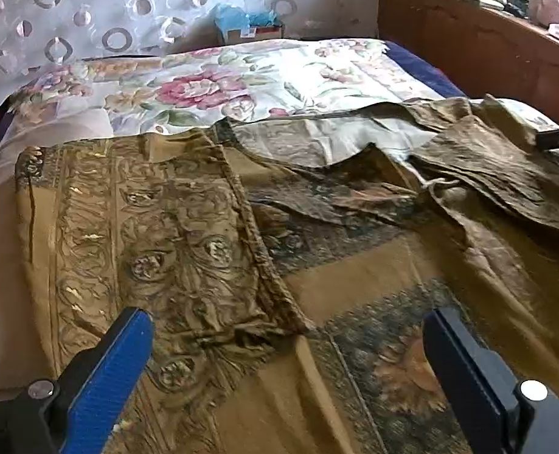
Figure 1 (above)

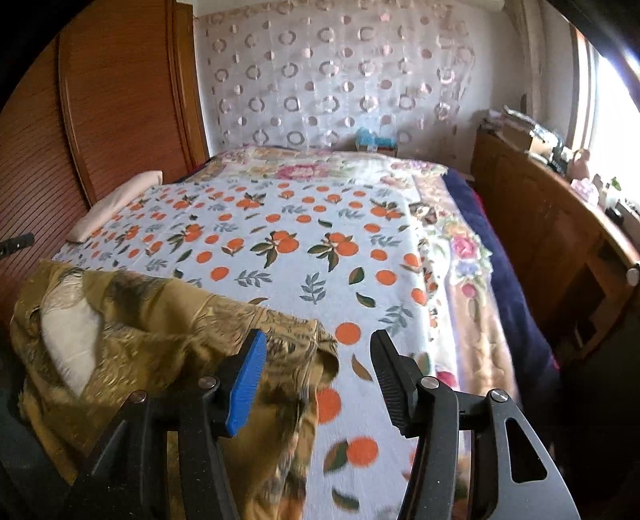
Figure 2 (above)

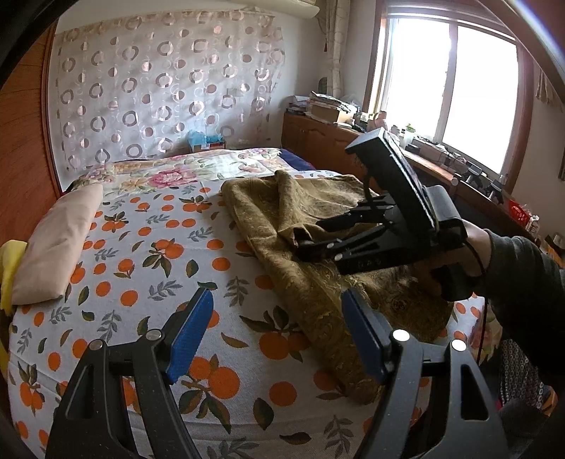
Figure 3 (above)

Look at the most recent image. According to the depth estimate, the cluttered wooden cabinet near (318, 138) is 179.4 centimeters from the camera.
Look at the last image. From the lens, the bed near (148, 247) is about 23.9 centimeters away.
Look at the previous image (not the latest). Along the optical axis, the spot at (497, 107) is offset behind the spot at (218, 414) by 124.3 centimeters.
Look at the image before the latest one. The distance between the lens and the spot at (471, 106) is 137.8 centimeters.
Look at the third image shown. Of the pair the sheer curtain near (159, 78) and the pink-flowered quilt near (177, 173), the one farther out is the sheer curtain.
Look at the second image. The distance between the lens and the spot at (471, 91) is 129.4 centimeters.
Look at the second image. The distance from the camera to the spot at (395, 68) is 134.0 centimeters.
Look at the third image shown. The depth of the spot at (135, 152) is 154.8 centimeters.
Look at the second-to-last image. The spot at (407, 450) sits 12.8 centimeters from the camera.
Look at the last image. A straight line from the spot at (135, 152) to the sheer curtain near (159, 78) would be 70.1 centimeters long.
